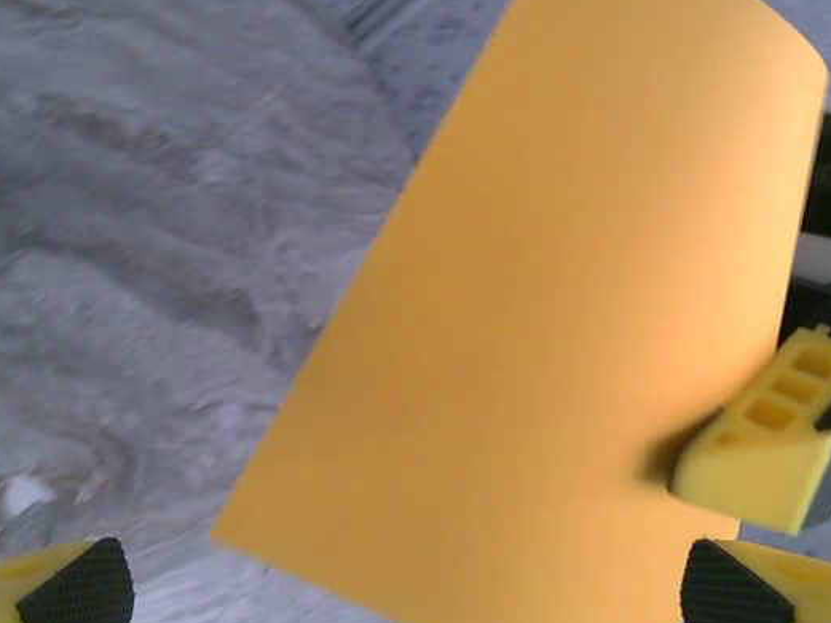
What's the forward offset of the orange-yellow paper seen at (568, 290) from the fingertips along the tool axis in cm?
~6 cm
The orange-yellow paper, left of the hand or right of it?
right
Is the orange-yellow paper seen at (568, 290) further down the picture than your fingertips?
no
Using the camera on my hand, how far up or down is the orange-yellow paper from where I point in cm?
2 cm up
